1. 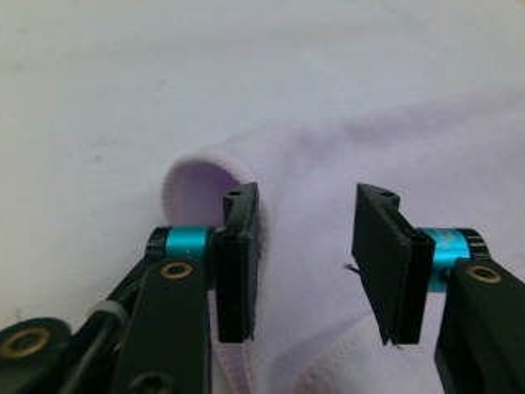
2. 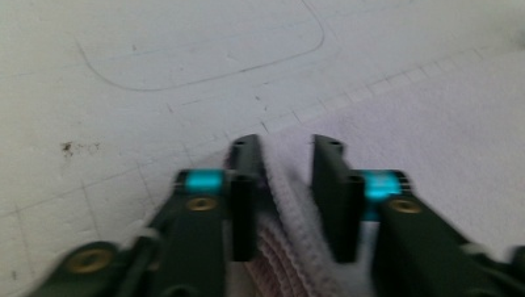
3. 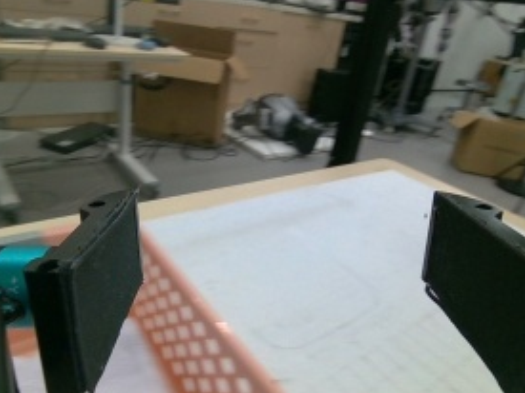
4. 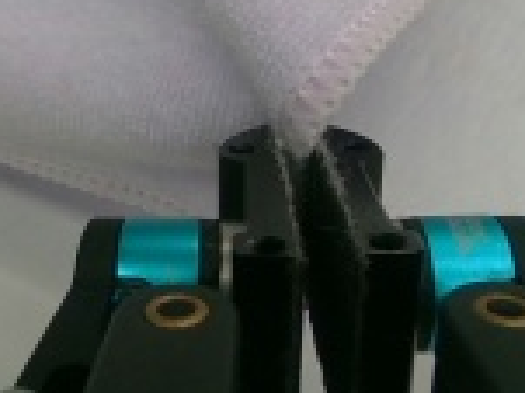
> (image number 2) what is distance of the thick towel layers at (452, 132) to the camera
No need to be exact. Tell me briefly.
178 millimetres, roughly.
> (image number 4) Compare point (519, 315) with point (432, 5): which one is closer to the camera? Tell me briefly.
That's point (519, 315).
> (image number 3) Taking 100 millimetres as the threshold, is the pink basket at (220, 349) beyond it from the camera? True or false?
True.
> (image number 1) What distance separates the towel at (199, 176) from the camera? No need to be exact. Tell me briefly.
I'd estimate 128 millimetres.
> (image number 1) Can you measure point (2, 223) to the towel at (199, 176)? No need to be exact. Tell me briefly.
Close to 77 millimetres.
